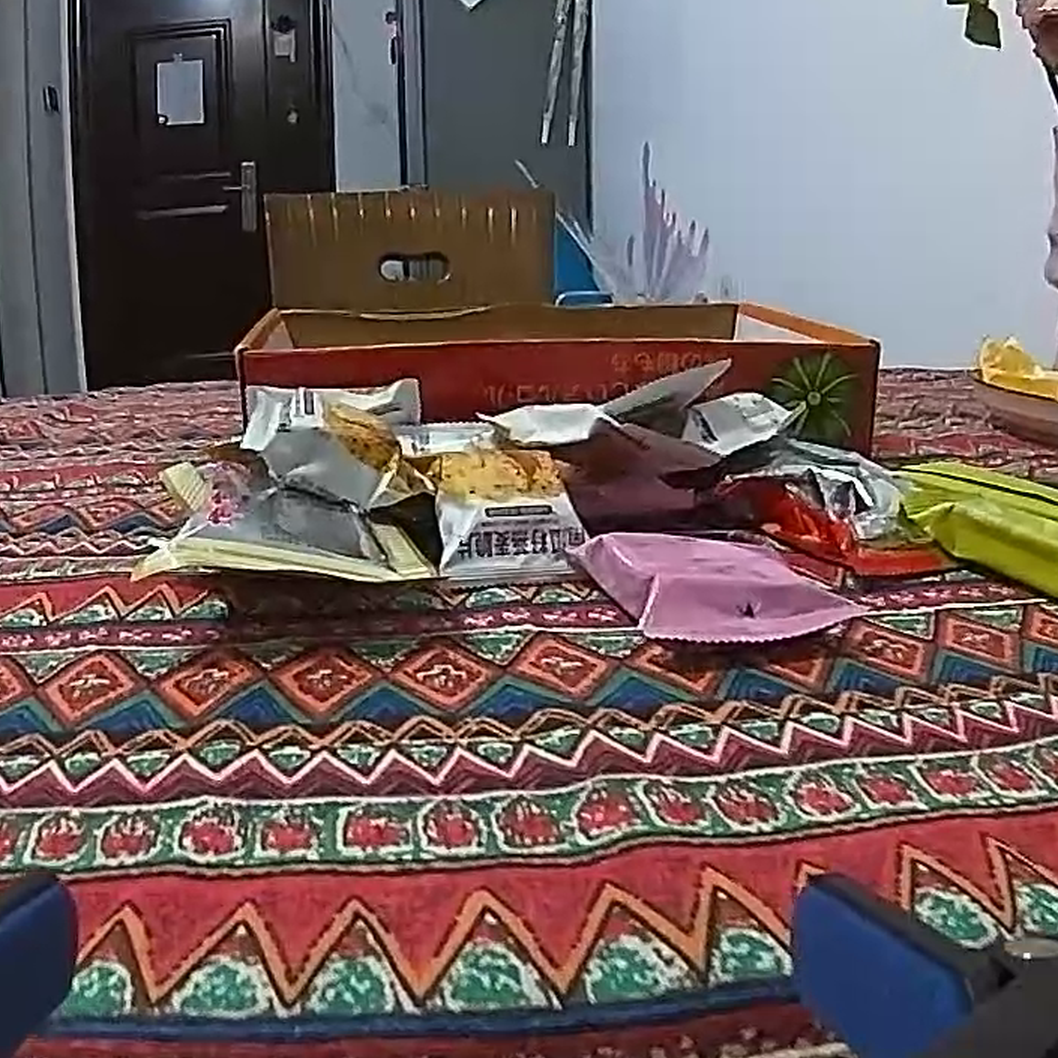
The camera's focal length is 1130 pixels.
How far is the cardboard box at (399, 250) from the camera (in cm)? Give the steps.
Physical span ≈ 37.7 cm
Opposite edges: (269, 250), (553, 250)
Span in pixels = 553 - 269 = 284 px
Depth = focal length * physical span / span in pixels = 1130 * 37.7 / 284 = 150.0 cm
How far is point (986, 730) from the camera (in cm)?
28.1
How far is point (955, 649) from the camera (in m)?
0.33
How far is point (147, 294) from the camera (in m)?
4.72
